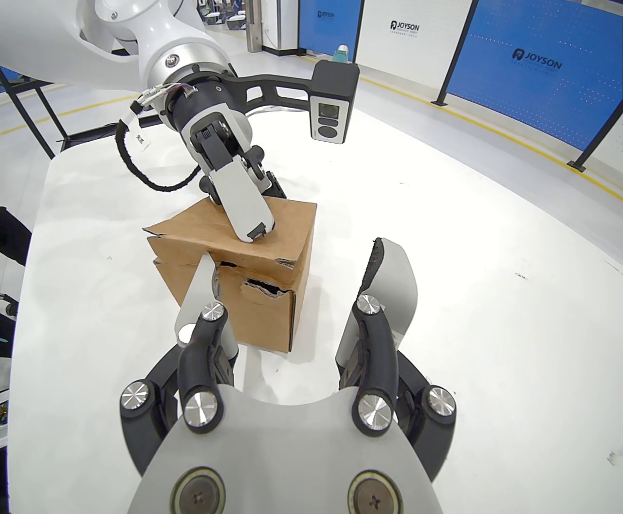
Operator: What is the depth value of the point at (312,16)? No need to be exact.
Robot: The point at (312,16) sits about 110 inches away.
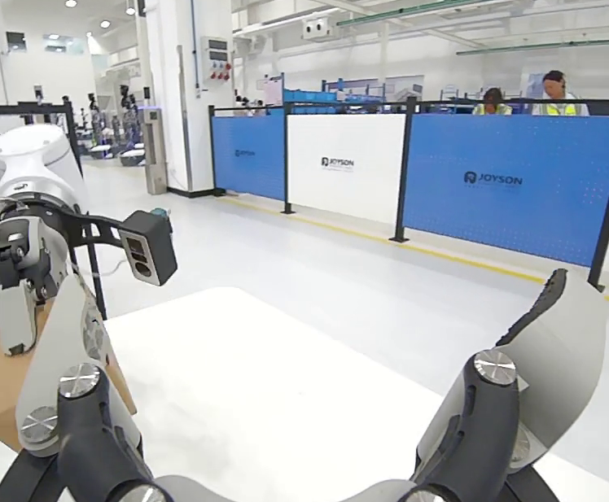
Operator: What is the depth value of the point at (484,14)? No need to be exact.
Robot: The point at (484,14) sits about 196 inches away.
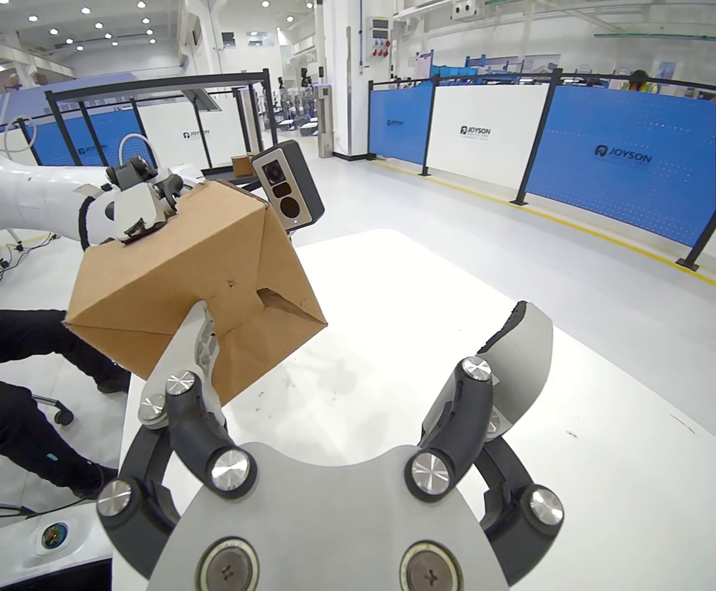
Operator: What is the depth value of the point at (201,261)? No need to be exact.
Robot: The point at (201,261) sits about 5 inches away.
